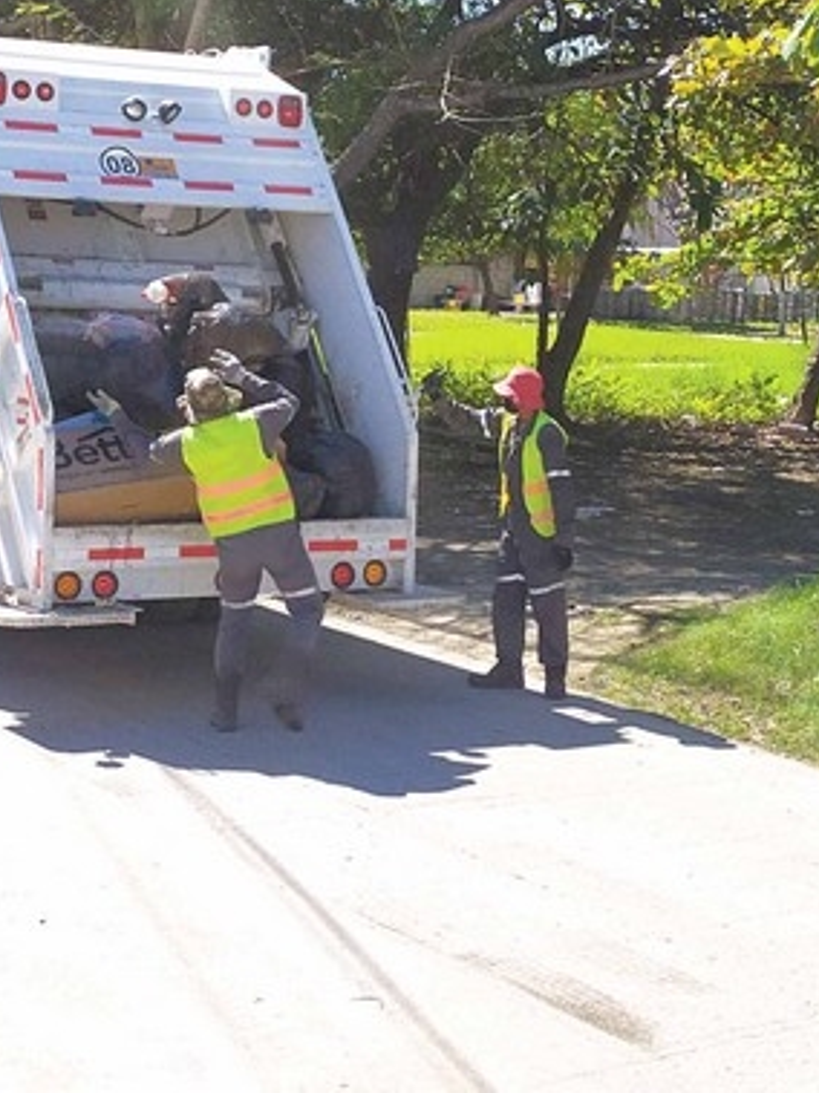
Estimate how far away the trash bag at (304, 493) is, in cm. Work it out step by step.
Edges: (295, 465), (310, 520)
Actual size ≈ 25.1 cm
Size in pixels = √((310 − 295)² + (520 − 465)²) = 57 px
Focal length ≈ 2100 px
Distance = focal length × actual size ÷ size in pixels = 2100 × 25.1 ÷ 57 = 924.7 cm
